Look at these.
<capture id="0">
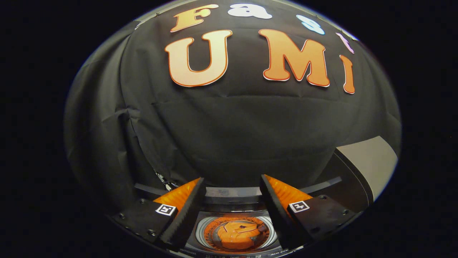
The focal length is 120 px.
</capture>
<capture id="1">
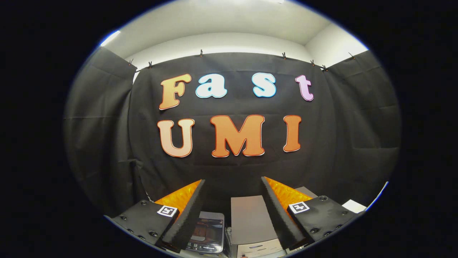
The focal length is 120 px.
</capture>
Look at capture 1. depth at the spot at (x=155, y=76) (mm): 788
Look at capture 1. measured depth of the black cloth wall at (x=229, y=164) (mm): 779
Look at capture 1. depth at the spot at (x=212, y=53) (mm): 803
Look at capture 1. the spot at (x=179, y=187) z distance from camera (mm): 797
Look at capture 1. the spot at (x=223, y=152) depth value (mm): 771
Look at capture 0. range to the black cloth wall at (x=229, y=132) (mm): 556
